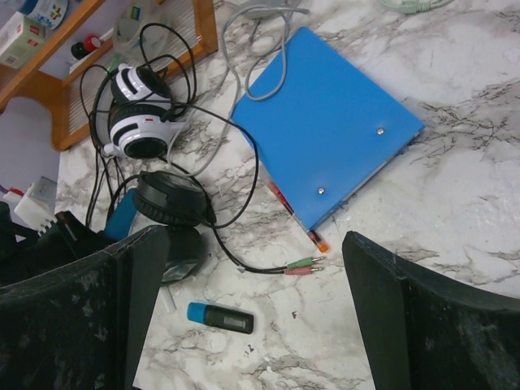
Question: Would pushing the white-and-black headphones toward the gripper mean moving it rightward in the camera's view?
Answer: yes

Question: If a hand at the photo's centre retreats from the white-and-black headphones, does it go left or right?
Answer: right

